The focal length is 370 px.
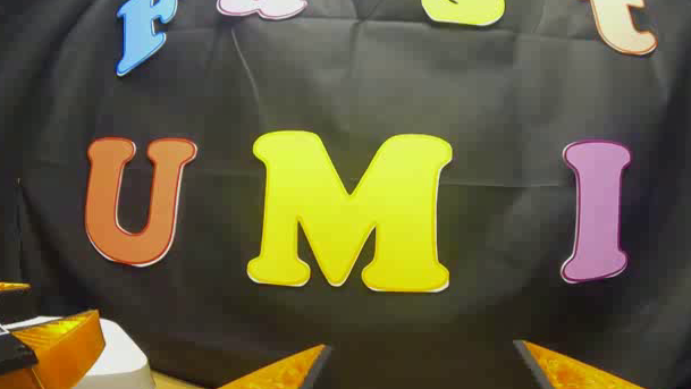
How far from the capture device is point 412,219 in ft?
1.977

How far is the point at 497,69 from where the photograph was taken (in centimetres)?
63.5

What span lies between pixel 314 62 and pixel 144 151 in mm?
405

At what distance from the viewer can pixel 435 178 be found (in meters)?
0.607

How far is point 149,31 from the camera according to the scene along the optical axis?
2.331 feet

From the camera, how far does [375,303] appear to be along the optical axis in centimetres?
60.2

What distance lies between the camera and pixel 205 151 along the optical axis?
2.174ft

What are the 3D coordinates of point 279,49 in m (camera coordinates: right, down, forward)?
(-0.147, -0.329, 0.681)

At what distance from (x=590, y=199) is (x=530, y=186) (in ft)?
0.413

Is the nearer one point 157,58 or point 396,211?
point 396,211

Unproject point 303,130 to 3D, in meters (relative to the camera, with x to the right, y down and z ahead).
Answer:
(-0.079, -0.130, 0.653)

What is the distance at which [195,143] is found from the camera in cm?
66.4

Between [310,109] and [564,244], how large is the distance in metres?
0.546

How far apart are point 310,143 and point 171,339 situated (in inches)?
21.23

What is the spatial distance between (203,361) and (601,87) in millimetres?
1070

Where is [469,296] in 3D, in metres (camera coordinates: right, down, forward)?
(0.207, 0.203, 0.579)

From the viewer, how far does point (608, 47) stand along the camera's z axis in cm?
60.7

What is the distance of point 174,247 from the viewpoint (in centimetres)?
64.8

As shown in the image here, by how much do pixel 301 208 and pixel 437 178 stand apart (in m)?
0.243
